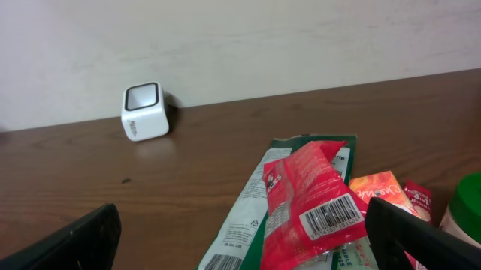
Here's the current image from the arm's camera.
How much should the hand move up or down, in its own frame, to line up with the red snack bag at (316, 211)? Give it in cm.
down: 6.2 centimeters
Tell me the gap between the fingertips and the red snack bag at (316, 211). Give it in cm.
11.5 centimeters
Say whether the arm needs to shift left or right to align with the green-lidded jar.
right
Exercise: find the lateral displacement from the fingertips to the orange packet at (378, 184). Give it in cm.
right: 15.4 centimeters
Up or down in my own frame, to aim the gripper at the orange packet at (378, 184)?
down
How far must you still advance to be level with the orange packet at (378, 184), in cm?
15.0 centimeters
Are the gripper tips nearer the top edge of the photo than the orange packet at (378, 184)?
no
